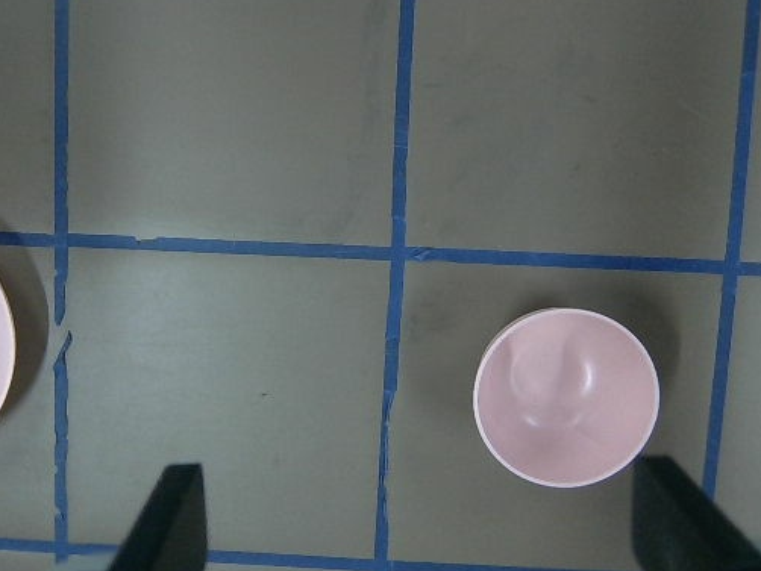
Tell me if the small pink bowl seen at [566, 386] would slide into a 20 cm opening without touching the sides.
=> yes
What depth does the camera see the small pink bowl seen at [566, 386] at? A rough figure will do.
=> 0.51 m
